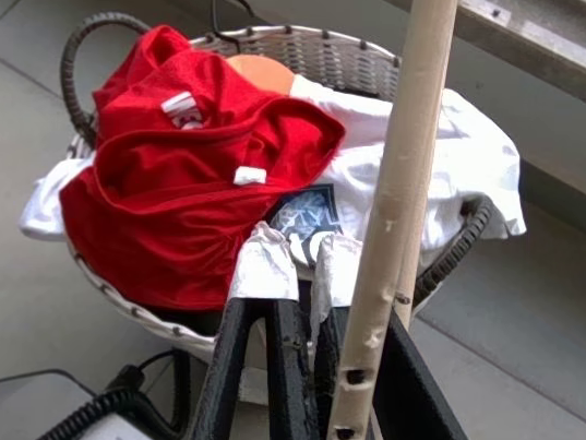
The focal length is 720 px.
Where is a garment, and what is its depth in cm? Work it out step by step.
Location: (169, 199)
Opposite edges: (101, 277), (247, 81)
Span in pixels = sqrt((247 - 101)^2 + (277 - 81)^2) = 244 px
Actual span: about 20.7 cm
Distance from the camera = focal length * actual span / span in pixels = 720 * 20.7 / 244 = 61.1 cm
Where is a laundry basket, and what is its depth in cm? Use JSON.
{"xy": [330, 57], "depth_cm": 72.6}
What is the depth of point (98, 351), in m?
0.953
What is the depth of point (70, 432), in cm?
64.5
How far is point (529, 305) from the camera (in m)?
0.941
